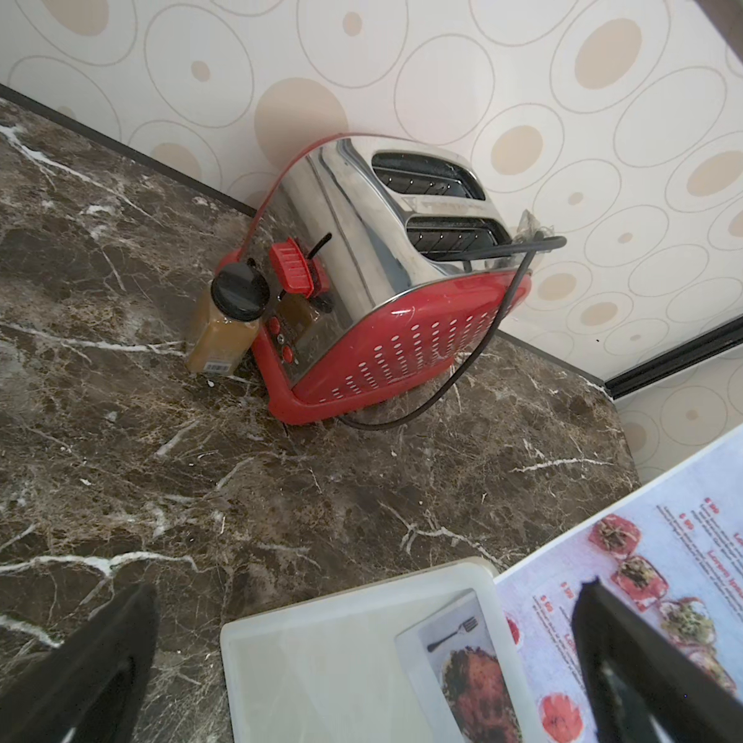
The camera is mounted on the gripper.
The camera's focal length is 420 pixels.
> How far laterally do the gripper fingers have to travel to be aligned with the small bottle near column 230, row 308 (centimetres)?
left by 9.9
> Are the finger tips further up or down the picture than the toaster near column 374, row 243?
Down.
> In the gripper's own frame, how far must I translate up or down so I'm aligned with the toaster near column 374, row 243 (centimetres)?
up by 2.8
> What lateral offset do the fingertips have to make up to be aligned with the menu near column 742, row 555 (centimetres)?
right by 15.8
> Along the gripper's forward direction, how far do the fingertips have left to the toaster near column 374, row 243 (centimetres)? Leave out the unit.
24.9
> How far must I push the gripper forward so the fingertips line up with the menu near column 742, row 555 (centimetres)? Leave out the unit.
6.0
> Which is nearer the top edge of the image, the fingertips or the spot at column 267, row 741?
The fingertips.
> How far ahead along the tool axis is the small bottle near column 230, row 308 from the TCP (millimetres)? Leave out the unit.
236
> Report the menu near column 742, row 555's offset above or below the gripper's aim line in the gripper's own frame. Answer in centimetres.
down by 5.5
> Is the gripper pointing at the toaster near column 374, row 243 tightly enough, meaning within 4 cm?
Yes.
